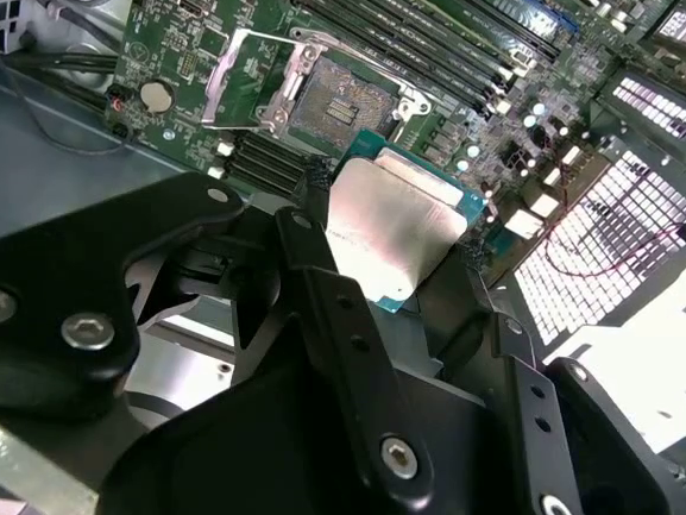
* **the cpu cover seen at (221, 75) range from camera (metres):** 0.257
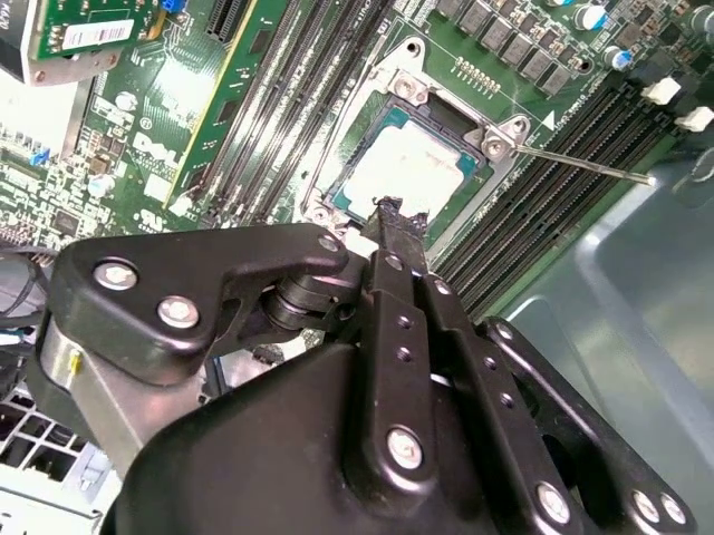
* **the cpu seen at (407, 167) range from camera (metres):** 0.193
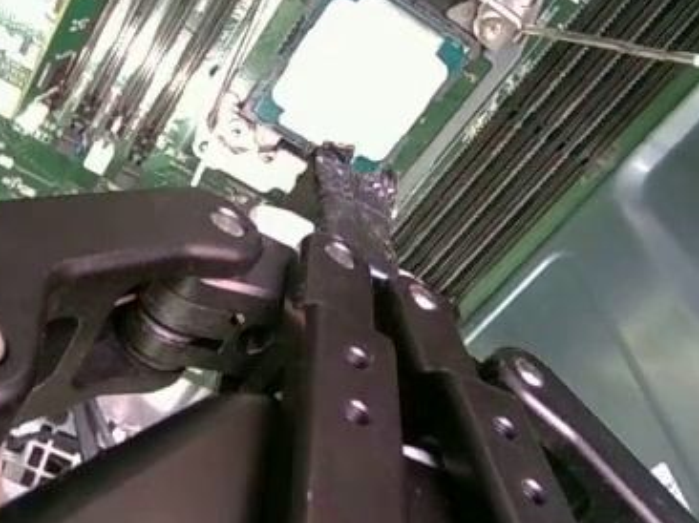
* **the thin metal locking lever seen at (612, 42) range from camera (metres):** 0.233
